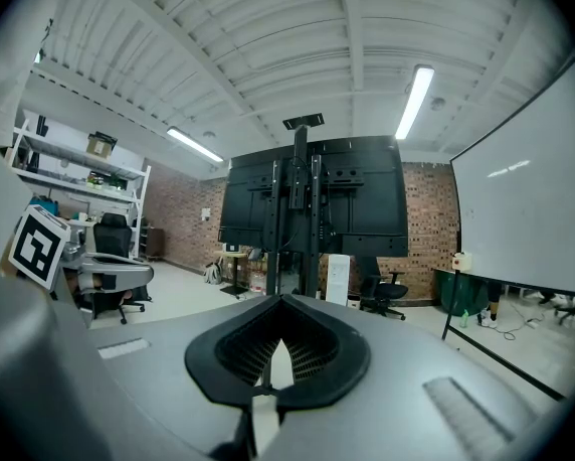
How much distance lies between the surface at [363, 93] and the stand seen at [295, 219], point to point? 1.74 m
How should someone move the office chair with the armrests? Roll it gently on its casters
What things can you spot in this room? Screens, office chairs, shelves, whiteboard, ceiling lights, a black-and-white marker
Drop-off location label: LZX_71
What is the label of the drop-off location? LZX_71
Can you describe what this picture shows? A wide-angle view from a gripper shows a workshop-like room with brick walls, large screens on a stand, office chairs, shelving and a whiteboard.
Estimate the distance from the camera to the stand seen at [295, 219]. 0.82 m
